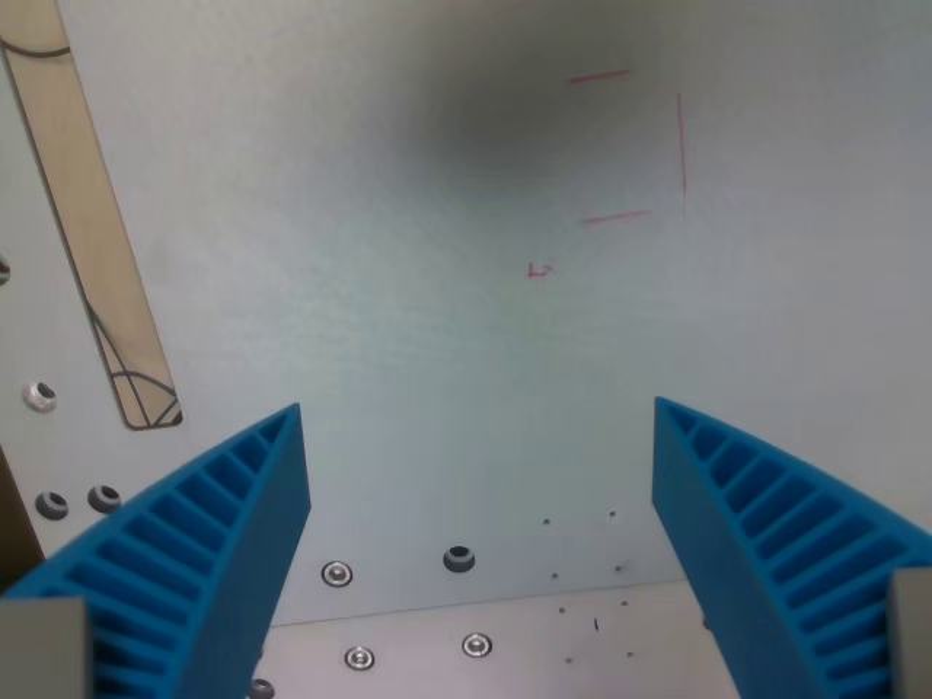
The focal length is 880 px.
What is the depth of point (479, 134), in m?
0.490
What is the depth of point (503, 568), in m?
0.630
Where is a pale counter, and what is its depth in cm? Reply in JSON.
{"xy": [364, 291], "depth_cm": 53.3}
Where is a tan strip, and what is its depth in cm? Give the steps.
Location: (88, 219)
Edges: (59, 221), (117, 203)
Size in pixels = sqrt((117 - 59)**2 + (221 - 203)**2) = 61 px
Physical size ~ 3.7 cm
Depth = focal length * physical size / size in pixels = 880 * 3.7 / 61 = 53.4 cm
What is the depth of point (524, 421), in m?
0.574
